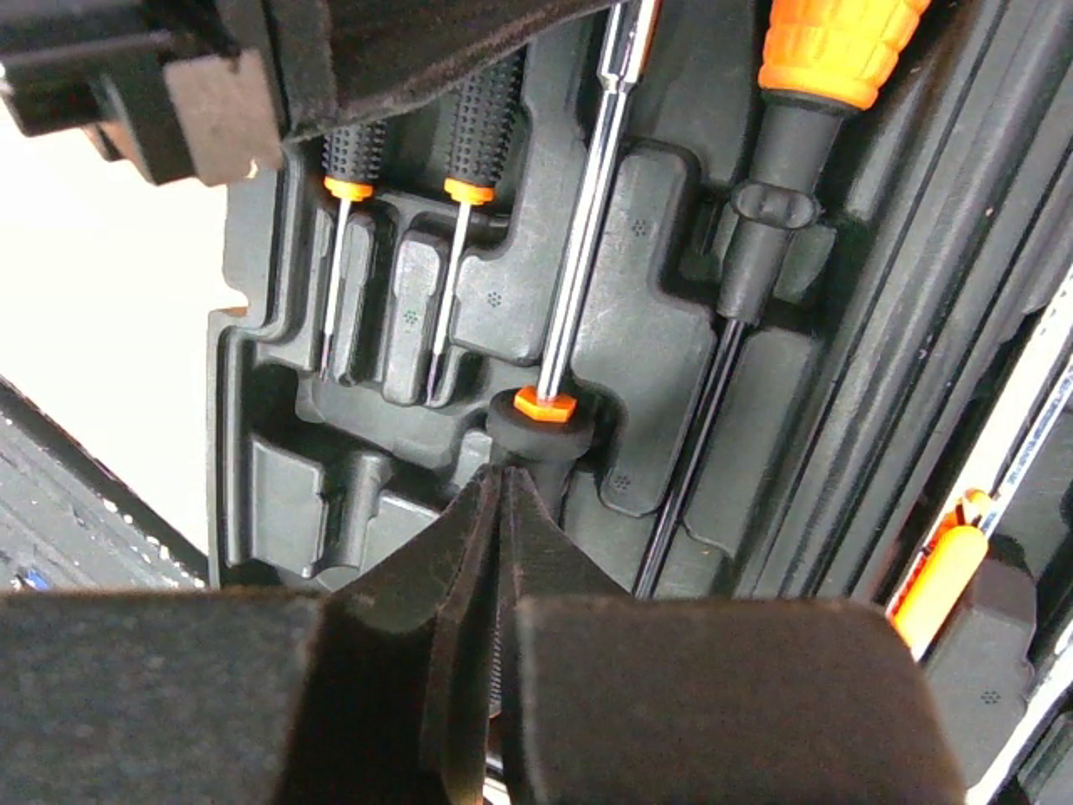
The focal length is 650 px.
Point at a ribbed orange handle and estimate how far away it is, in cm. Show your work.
Position in the image: (829, 49)
Edges: (765, 54), (899, 54)
Size in the image = 899 - 765 = 134 px
True size ≈ 2.0 cm
Distance from the camera = focal length · true size / size in the image = 650 · 2.0 / 134 = 9.7 cm
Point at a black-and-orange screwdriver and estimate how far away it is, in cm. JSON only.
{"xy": [352, 146], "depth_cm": 13.2}
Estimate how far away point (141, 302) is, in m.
0.199
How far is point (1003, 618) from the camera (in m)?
0.124
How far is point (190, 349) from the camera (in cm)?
19.9
